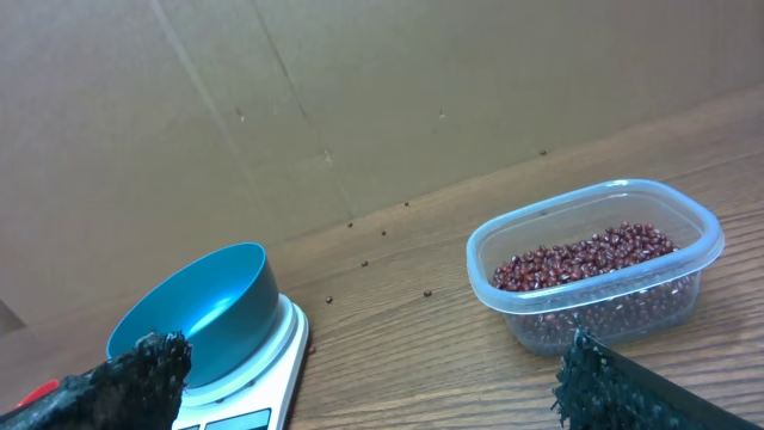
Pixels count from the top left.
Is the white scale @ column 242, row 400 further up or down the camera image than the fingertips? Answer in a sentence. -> In the camera image, the white scale @ column 242, row 400 appears further down.
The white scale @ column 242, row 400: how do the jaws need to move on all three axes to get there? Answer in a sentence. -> My fingers reach the white scale @ column 242, row 400 once I move 122 mm left, 222 mm down and 169 mm forward.
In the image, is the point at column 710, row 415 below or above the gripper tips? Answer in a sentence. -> The point at column 710, row 415 appears below the gripper tips in the image.
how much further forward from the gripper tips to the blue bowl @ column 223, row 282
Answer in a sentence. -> For the fingertips to be even with the blue bowl @ column 223, row 282, the arm must advance 312 mm.
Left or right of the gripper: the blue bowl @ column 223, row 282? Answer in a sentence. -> To bring the tool in line with the blue bowl @ column 223, row 282, nudge it left.
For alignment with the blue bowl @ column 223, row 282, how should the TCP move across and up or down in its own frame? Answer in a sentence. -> The in-plane displacement from the gripper axis to the blue bowl @ column 223, row 282 amounts to 187 mm left and 195 mm down.
